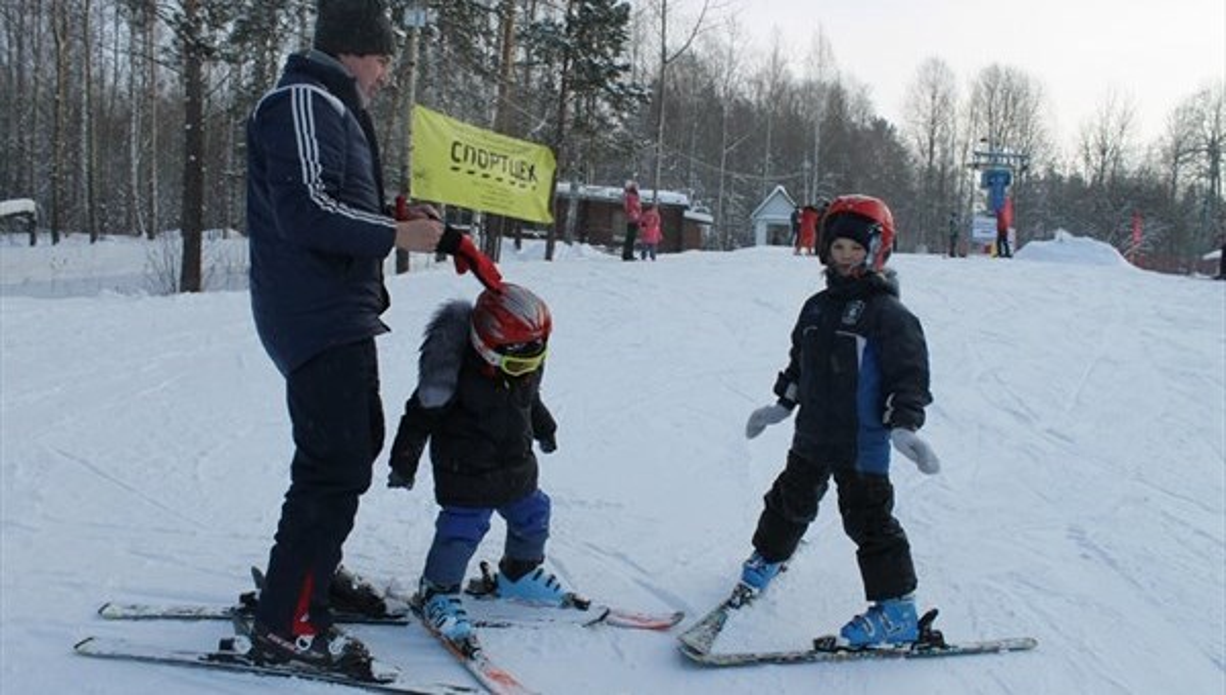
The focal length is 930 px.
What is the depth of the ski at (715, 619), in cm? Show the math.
Edges: (684, 652), (754, 593)
Actual size ≈ 32.1 cm
Size in pixels = √((754 − 684)² + (652 − 593)²) = 92 px
Distance = focal length × actual size ÷ size in pixels = 930 × 32.1 ÷ 92 = 324.5 cm
